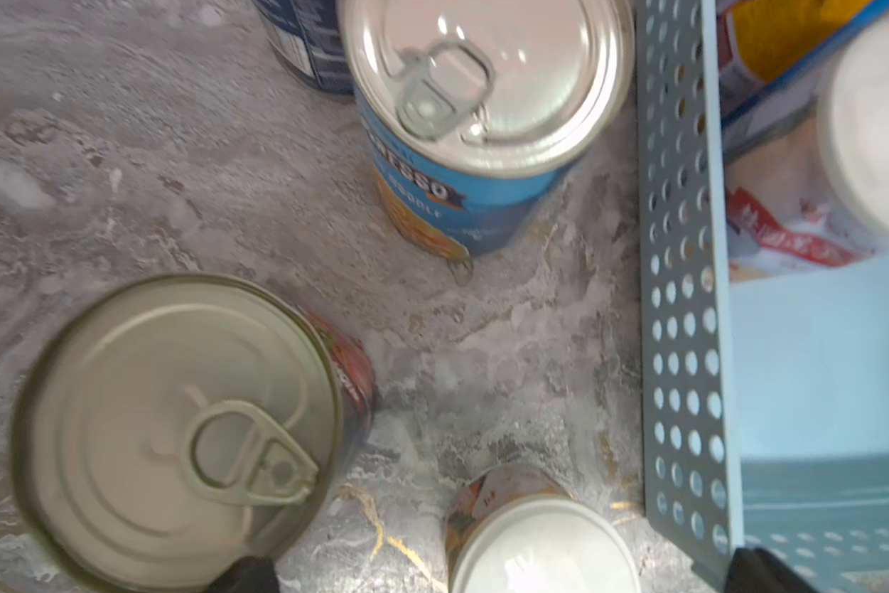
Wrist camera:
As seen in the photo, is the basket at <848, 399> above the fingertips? Yes.
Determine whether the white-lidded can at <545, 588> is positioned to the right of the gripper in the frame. yes
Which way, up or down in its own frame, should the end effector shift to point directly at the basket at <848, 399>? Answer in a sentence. For pointing at the basket at <848, 399>, the required vertical shift in the gripper frame is down.
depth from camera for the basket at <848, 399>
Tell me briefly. Somewhere near 10.3 inches.
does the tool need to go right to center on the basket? yes
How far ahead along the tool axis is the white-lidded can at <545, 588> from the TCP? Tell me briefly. Roughly 1.4 inches.
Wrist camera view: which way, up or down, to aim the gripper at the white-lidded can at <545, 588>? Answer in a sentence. Head down to aim at the white-lidded can at <545, 588>.
